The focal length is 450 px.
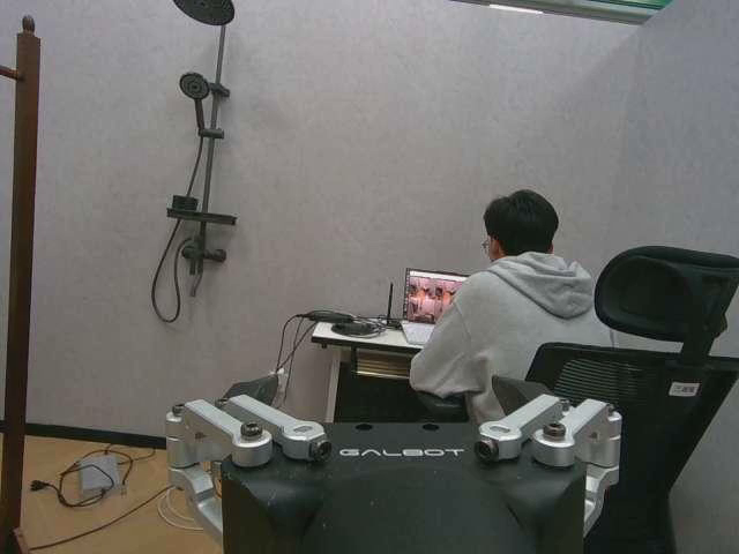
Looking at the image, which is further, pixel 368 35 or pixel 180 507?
pixel 368 35

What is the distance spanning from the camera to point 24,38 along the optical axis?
1.15 m

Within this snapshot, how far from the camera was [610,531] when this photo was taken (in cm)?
101.7

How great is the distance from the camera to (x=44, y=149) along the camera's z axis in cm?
202.8

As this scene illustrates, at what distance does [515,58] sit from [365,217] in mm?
986

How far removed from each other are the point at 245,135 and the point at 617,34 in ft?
5.70

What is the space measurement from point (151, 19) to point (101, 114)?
0.48 meters

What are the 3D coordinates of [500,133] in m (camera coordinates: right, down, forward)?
(0.621, -0.668, 2.053)

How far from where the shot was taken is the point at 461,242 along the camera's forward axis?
2.09 metres

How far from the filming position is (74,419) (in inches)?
83.92

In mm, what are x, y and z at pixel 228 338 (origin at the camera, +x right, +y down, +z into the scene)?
(-636, 276, 2110)

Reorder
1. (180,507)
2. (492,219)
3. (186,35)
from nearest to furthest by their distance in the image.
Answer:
1. (492,219)
2. (180,507)
3. (186,35)

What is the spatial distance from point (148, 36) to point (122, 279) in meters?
1.10

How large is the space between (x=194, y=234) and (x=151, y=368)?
2.185 ft

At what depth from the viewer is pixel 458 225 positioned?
2084 millimetres

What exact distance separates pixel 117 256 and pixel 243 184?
674 mm

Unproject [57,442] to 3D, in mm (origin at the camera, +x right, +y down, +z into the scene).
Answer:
(-1437, 764, 2096)

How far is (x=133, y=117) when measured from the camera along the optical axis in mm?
2022

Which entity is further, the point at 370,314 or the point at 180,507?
the point at 370,314

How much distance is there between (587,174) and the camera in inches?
81.65

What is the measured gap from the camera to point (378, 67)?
2020mm

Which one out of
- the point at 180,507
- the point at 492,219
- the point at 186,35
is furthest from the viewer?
the point at 186,35
